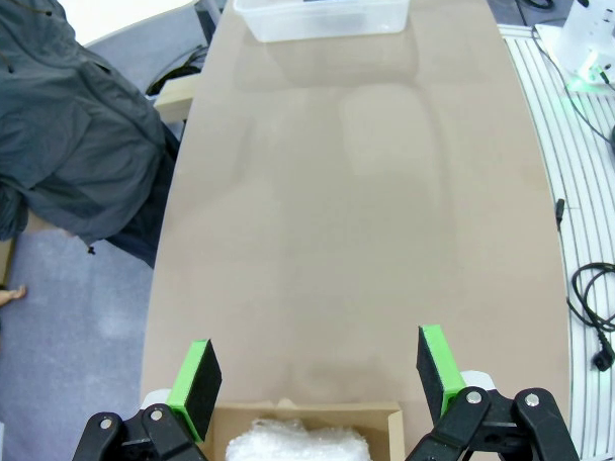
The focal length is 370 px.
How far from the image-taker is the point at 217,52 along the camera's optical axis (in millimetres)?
687

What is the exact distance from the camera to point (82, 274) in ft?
5.557

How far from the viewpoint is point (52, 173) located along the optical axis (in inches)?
20.67

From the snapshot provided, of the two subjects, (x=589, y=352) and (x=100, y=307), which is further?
(x=100, y=307)

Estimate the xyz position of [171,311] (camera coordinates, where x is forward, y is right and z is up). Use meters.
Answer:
(0.505, -0.199, -0.118)

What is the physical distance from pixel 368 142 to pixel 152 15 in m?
0.742

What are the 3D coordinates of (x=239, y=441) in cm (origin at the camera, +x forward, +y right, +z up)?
(35.5, -7.6, -23.1)

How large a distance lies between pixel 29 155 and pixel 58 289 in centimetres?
159.9

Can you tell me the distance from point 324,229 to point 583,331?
0.485 meters

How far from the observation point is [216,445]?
1.390 feet

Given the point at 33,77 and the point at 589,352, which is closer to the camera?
the point at 33,77

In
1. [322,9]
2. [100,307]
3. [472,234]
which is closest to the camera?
[472,234]

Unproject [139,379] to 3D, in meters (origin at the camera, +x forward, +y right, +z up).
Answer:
(1.441, -0.759, -0.664)

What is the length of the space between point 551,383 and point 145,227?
0.798 metres

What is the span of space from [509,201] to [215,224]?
0.431 meters

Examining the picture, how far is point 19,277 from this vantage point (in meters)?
1.792

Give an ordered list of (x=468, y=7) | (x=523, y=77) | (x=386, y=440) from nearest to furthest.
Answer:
(x=386, y=440) < (x=468, y=7) < (x=523, y=77)

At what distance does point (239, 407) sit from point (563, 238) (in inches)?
23.77

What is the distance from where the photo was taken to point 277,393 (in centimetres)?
44.0

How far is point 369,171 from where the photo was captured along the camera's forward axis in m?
0.525

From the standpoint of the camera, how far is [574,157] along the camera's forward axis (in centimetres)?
60.6

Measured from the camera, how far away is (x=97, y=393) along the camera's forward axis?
4.747 ft
